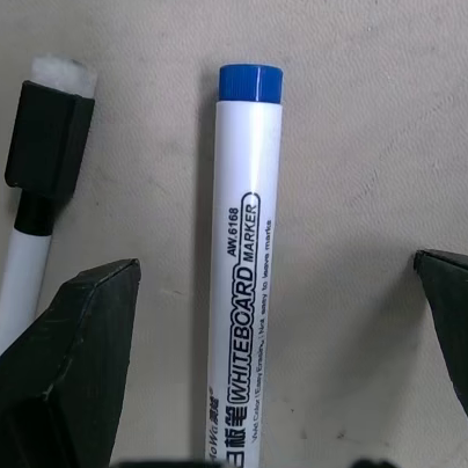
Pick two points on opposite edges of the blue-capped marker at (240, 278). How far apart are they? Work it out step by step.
Physical span ~ 1.3 cm
Endpoints: (210, 277), (271, 279)
Apparent span = sqrt((271 - 210)**2 + (279 - 277)**2) = 61 px
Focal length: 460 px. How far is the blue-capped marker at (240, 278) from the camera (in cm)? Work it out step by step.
Distance = focal length * physical span / apparent span = 460 * 1.3 / 61 = 9.8 cm
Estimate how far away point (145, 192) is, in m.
0.11
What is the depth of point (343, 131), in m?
0.10
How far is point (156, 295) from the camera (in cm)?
11.7
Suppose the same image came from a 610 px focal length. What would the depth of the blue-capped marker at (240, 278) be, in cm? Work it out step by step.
Distance = focal length * physical span / apparent span = 610 * 1.3 / 61 = 13.0 cm
